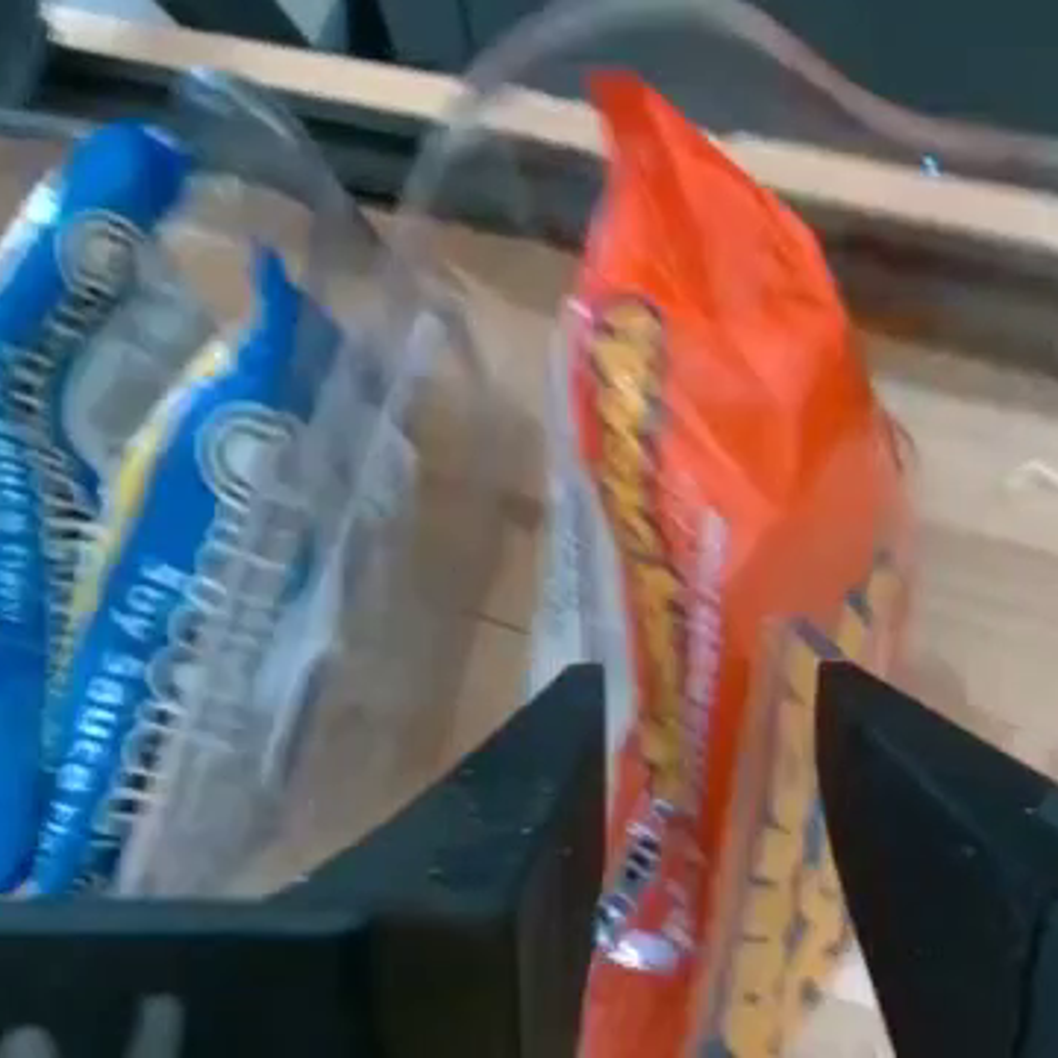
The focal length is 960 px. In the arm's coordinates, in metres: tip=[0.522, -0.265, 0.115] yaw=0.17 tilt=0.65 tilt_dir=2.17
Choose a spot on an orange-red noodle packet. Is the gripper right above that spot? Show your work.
Orange-red noodle packet: pixel (709, 442)
Where the gripper would land: (728, 700)
Error right in the picture ≈ 0.000 m
Error up in the picture ≈ 0.028 m
Picture right, in the arm's axes = (cos(yaw), sin(yaw)) = (cos(0.17), sin(0.17)) = (0.986, 0.169)
Picture up, in the arm's axes = (-sin(yaw), cos(yaw)) = (-0.169, 0.986)
Move = error right × picture right + error up × picture up = 0.000 × (0.986, 0.169) + 0.028 × (-0.169, 0.986) = (-0.005, 0.028) m
Goal = tip + move = (0.522, -0.265) + (-0.005, 0.028) = (0.517, -0.237) m
Length of the move = √((-0.005)² + 0.028²) = 0.028 m
Lined up (within 0.02 m)? 0.028 ≥ 0.02, so no
